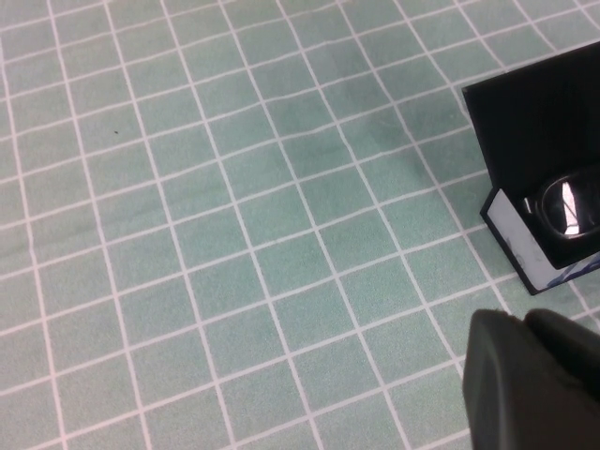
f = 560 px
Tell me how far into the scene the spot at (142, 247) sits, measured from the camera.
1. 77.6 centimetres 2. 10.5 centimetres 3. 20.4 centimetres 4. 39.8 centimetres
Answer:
4.
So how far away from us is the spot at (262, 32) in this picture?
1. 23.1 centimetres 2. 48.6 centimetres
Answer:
2.
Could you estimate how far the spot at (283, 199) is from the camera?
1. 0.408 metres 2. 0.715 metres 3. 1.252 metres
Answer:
1.
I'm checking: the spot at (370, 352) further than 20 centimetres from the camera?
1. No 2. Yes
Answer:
2.
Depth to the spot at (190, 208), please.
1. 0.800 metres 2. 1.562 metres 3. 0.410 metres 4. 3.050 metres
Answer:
3.
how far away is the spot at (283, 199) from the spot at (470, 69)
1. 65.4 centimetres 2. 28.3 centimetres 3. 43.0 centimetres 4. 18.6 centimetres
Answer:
4.
